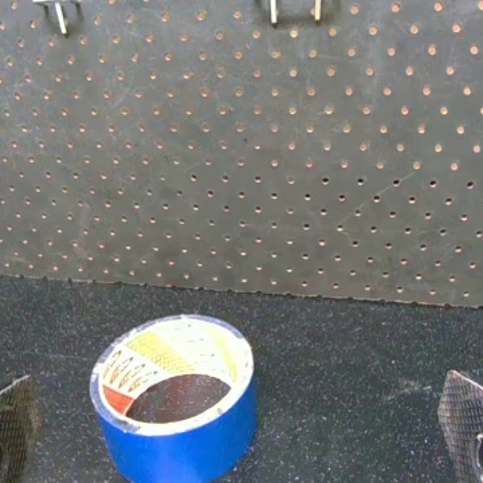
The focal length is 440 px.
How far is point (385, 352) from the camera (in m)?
0.32
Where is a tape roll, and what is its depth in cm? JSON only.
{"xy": [171, 381], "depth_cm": 30.3}
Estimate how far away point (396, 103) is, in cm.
29.9
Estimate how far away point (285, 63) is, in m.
0.30
